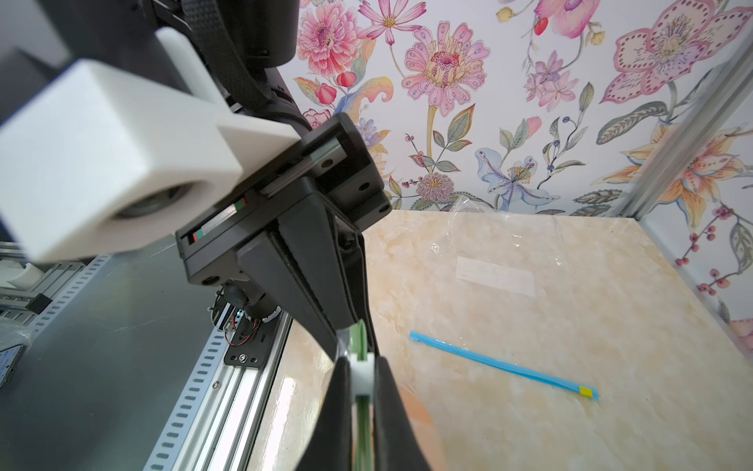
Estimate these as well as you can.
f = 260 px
jaw tip to the blue zipper strip at column 501, row 363 distance (inches) ... 15.6
distance, fingertips to the white zipper slider at column 361, row 382 (inches) ... 0.4
